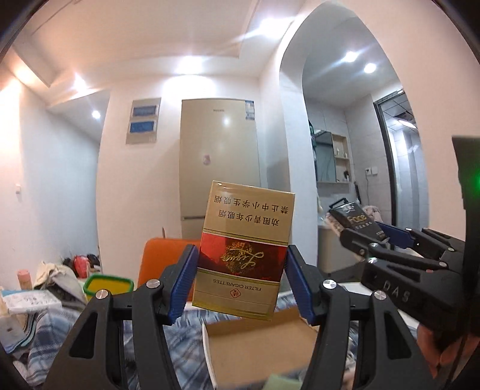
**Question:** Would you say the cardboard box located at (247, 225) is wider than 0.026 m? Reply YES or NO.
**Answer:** YES

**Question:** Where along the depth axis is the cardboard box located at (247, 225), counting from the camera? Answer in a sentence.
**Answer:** The estimated depth of the cardboard box located at (247, 225) from the camera is 11 cm.

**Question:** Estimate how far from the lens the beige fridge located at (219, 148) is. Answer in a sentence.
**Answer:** From the viewpoint of this photo, the beige fridge located at (219, 148) is 114 cm away.

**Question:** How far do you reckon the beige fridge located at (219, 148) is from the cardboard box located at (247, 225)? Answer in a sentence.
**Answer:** The segment joining the beige fridge located at (219, 148) and the cardboard box located at (247, 225) has a length of 109 cm.

